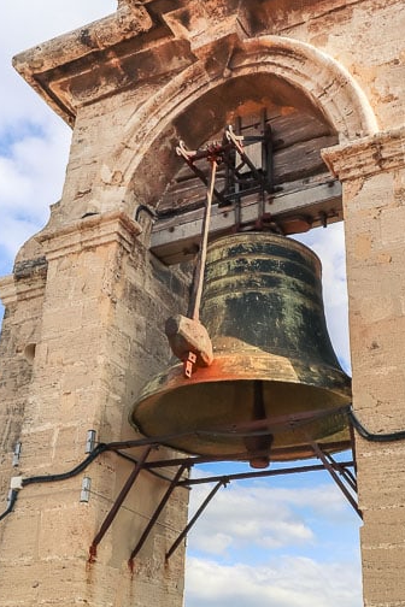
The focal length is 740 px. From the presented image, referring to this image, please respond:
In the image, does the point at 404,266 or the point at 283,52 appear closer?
the point at 404,266

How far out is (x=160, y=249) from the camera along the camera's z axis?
252 inches

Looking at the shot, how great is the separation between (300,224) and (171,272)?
121 cm

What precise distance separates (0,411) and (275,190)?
309 cm

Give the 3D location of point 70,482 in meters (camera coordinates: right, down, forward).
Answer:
(-0.87, 1.20, 5.05)

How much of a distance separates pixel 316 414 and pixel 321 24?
3.34 m

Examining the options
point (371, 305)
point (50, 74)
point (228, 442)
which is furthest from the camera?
point (50, 74)

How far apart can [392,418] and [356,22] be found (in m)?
3.34

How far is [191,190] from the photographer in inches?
294

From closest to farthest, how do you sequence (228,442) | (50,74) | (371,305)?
(371,305), (228,442), (50,74)

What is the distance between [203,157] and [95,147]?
0.94 metres

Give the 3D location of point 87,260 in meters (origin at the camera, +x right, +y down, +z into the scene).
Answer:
(-0.90, -0.33, 6.03)

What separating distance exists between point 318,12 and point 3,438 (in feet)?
14.6

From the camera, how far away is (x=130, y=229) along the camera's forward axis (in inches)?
241

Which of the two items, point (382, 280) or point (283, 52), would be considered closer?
point (382, 280)

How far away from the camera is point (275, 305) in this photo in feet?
16.6

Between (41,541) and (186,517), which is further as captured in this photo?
(186,517)

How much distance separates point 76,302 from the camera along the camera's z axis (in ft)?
19.3

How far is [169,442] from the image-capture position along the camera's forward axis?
503 centimetres

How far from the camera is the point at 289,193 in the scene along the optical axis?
608 cm

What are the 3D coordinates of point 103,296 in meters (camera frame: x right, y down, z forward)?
(-0.75, -0.05, 5.79)

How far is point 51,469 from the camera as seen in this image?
521cm

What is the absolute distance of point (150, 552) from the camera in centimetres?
552
